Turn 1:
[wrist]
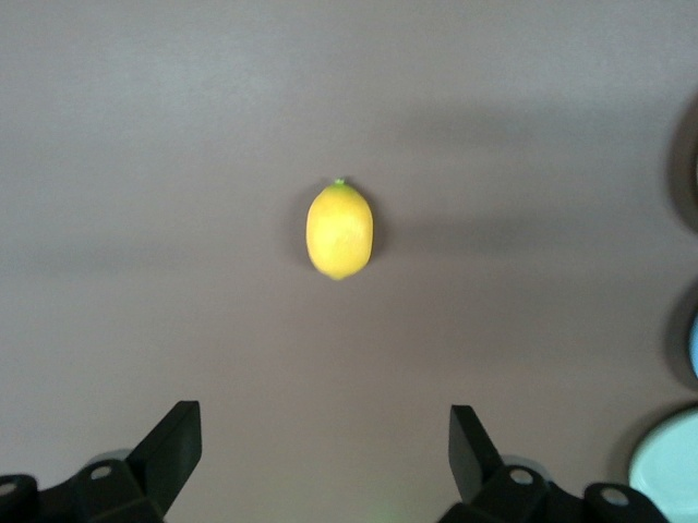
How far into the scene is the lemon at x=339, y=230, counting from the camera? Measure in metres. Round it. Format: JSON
{"answer_m": 0.38}

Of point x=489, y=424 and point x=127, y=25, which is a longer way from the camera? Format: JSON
{"answer": "point x=489, y=424"}

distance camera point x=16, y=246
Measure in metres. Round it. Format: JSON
{"answer_m": 0.44}

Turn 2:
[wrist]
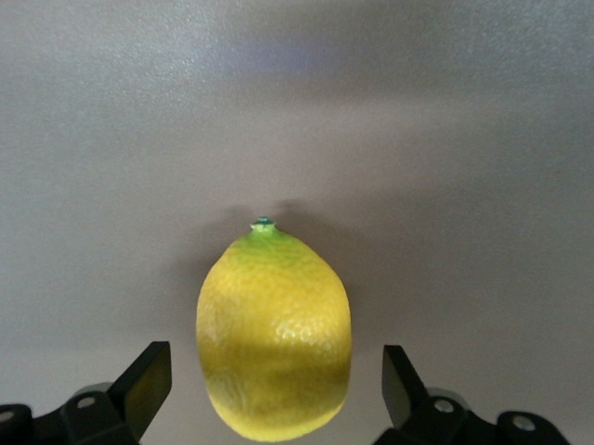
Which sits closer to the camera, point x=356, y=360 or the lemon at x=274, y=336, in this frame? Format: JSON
{"answer": "lemon at x=274, y=336"}

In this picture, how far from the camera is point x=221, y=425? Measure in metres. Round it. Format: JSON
{"answer_m": 0.22}

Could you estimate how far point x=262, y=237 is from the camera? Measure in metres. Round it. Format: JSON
{"answer_m": 0.14}

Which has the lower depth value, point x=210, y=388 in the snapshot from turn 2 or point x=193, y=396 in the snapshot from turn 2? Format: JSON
{"answer": "point x=210, y=388 in the snapshot from turn 2"}

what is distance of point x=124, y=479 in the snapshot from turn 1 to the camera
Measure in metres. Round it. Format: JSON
{"answer_m": 0.10}

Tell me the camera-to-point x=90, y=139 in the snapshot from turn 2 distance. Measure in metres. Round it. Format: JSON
{"answer_m": 0.15}

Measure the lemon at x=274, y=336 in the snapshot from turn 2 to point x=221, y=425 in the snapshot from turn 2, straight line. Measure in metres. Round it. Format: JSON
{"answer_m": 0.14}

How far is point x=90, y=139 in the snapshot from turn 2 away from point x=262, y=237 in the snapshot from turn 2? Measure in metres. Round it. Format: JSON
{"answer_m": 0.08}

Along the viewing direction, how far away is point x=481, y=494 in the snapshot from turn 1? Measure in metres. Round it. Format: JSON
{"answer_m": 0.10}

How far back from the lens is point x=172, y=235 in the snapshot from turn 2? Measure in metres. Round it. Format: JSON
{"answer_m": 0.17}

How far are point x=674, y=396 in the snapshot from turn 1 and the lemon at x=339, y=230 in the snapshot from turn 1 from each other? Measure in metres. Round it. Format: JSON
{"answer_m": 0.47}

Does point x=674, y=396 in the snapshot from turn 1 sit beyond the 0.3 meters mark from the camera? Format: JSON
{"answer": true}

